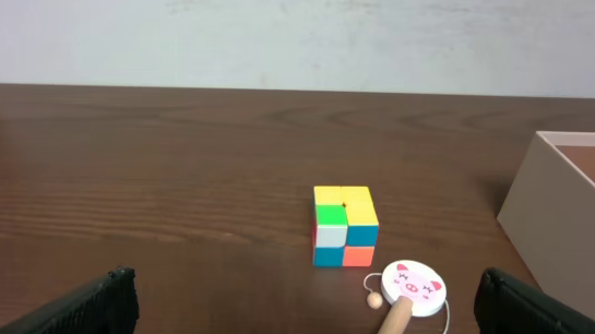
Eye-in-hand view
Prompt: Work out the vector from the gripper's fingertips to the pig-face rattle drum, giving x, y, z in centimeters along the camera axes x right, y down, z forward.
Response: [8.8, 6.5, 18.1]

